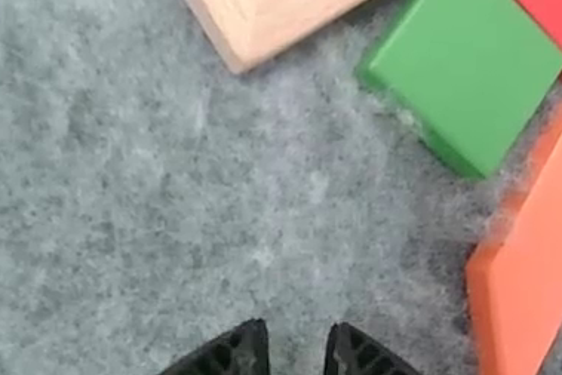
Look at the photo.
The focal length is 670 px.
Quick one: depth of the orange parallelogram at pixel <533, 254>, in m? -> 0.141 metres
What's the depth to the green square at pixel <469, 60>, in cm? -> 13.3 centimetres
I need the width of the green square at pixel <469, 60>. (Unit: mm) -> 35 millimetres
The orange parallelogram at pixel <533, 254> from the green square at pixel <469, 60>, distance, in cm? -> 4.2 centimetres
